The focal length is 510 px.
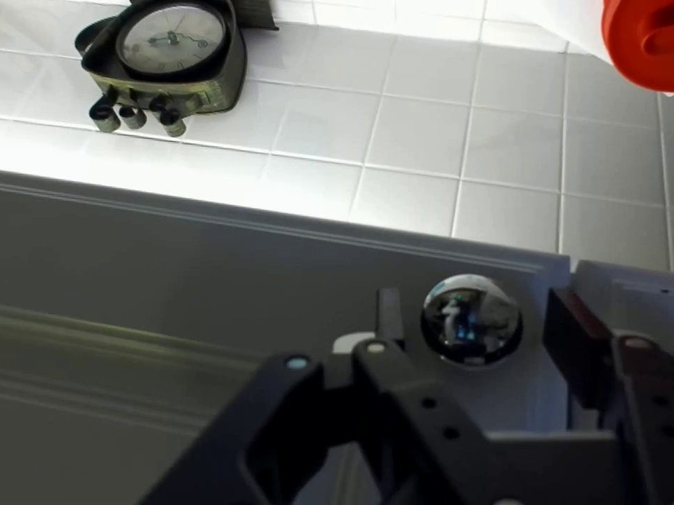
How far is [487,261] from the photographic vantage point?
185mm

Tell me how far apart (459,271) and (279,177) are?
0.454 meters

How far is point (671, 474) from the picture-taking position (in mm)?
71

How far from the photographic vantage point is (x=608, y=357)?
0.395 ft

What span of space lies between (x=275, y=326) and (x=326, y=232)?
0.134ft

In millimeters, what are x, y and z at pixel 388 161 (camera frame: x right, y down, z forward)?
(62, -108, 608)

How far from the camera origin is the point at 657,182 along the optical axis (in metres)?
0.551

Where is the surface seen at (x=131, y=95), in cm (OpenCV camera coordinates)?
(-24.5, -19.0, 64.5)

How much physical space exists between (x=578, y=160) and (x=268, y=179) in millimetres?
363

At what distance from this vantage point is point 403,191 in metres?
0.583

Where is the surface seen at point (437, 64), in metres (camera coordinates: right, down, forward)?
(0.135, -0.251, 0.679)

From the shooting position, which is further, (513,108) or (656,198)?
(513,108)

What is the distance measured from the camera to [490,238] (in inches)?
21.29

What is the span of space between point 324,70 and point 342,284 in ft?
1.865

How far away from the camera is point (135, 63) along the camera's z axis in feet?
2.180

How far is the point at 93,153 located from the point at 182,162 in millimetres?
112

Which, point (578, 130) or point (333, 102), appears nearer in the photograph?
point (578, 130)

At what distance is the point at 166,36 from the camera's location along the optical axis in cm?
68.4

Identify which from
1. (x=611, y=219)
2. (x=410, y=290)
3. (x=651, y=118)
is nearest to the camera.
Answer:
(x=410, y=290)

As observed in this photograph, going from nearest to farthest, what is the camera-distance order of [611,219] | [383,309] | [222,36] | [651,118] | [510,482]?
[510,482] < [383,309] < [611,219] < [651,118] < [222,36]

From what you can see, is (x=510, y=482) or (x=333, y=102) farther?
(x=333, y=102)

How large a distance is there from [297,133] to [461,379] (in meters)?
0.522

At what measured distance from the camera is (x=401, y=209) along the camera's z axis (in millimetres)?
572
